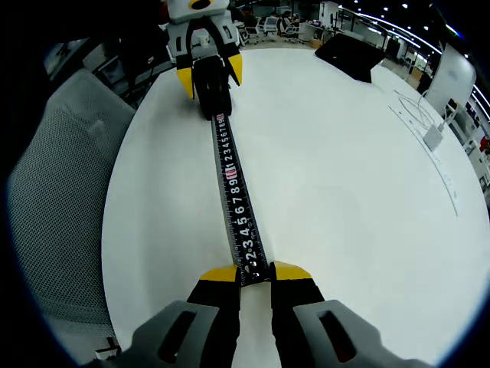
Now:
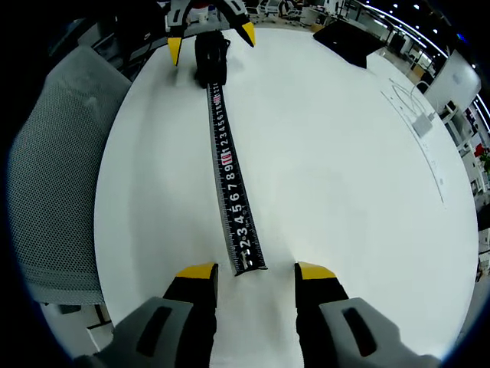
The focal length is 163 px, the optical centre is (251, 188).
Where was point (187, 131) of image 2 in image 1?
[193, 161]
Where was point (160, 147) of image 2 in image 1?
[166, 177]
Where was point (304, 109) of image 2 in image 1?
[312, 132]
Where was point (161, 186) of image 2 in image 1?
[168, 219]
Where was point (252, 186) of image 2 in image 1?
[262, 220]
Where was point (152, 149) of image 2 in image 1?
[158, 180]
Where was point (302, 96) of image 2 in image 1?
[309, 119]
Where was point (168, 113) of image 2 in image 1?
[173, 140]
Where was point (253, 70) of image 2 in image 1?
[258, 93]
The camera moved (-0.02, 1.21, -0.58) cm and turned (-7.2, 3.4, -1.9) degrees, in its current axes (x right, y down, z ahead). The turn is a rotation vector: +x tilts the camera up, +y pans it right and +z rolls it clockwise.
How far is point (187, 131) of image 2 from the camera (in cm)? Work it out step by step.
Same point in image 1: (193, 161)
Lens distortion: too large to triangulate
Estimated depth ~ 17.9 cm
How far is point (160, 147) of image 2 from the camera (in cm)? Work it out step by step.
Same point in image 1: (166, 177)
Lens distortion: too large to triangulate
Estimated depth ~ 17.1 cm
